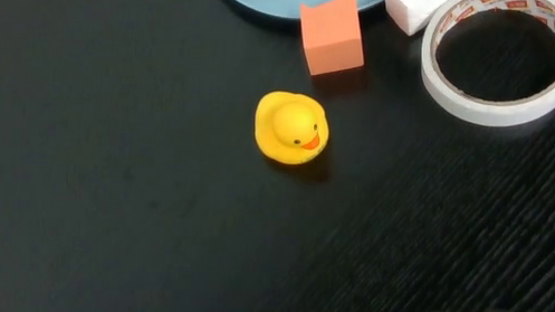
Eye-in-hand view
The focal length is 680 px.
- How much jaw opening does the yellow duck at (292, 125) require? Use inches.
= 2.0
